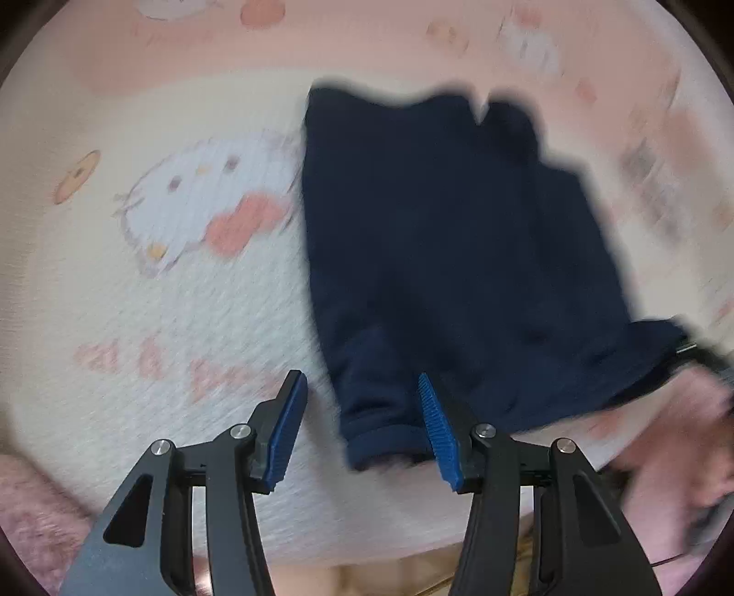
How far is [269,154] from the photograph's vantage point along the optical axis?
0.552 ft

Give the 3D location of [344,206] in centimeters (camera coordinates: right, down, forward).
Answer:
(-1.1, -5.7, 15.5)

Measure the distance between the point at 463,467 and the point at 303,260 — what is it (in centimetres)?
12.2

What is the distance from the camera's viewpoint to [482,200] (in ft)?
0.56

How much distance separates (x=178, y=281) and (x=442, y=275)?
5.74 inches

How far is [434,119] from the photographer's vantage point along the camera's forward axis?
0.19 metres

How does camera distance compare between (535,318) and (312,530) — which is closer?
(312,530)

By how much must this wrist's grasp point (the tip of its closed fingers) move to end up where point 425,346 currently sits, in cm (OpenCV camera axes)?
(3.0, -1.5, 0.4)

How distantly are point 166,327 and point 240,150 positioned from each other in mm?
131

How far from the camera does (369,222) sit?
153 millimetres

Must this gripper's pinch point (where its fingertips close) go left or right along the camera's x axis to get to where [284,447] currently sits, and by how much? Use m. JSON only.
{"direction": "left", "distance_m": 0.025}

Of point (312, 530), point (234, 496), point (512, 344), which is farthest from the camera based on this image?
point (512, 344)

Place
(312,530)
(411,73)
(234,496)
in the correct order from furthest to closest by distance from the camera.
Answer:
(411,73), (312,530), (234,496)

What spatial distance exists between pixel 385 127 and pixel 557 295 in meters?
0.17

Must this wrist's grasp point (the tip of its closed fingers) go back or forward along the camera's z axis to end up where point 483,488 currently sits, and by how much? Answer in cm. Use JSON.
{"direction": "back", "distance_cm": 7.5}

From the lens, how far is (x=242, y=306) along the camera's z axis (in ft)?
0.44

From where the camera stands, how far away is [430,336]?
136 millimetres

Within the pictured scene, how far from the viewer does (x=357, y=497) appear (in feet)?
0.37

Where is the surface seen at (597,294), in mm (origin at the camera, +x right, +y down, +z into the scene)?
(172, -8, 157)

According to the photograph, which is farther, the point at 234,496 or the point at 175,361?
the point at 175,361

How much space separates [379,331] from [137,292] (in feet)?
0.46

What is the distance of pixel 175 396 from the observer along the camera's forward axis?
0.11 metres

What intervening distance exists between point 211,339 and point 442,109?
246 millimetres

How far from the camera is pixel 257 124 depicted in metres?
0.18

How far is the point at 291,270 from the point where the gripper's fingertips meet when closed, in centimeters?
6.6

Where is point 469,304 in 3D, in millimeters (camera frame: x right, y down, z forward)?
(57, 0, 147)
